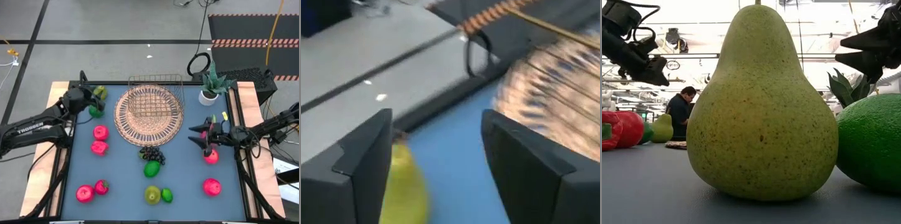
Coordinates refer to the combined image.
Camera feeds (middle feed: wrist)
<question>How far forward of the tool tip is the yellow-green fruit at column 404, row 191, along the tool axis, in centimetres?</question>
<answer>Close to 7.3 centimetres.</answer>
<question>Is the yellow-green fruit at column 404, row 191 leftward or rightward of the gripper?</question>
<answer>Left for the yellow-green fruit at column 404, row 191.</answer>
